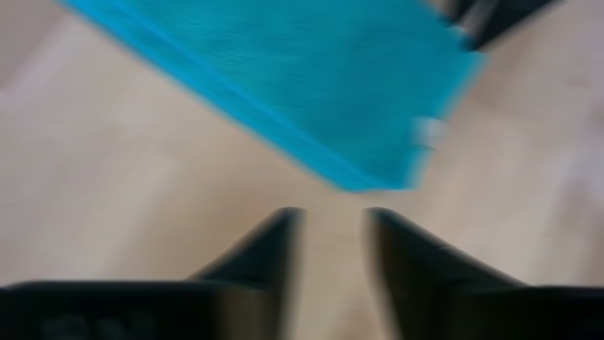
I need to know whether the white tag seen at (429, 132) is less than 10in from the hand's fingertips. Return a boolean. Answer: True
